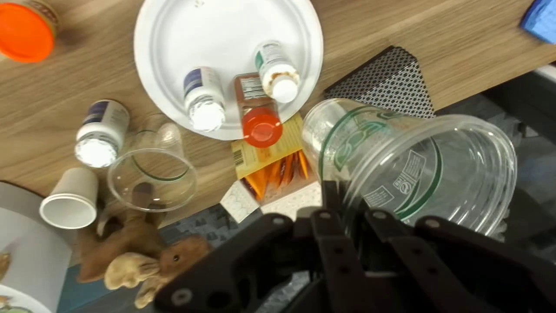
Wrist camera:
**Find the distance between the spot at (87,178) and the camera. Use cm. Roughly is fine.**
Roughly 44 centimeters from the viewpoint.

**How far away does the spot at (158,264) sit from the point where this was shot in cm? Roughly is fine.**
Roughly 39 centimeters.

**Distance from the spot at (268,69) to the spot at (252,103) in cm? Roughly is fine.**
Somewhere around 4 centimeters.

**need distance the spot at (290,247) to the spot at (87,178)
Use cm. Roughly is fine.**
Roughly 42 centimeters.

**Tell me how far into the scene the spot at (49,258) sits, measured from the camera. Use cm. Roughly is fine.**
Close to 42 centimeters.

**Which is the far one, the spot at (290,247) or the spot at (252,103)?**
The spot at (252,103) is the more distant one.

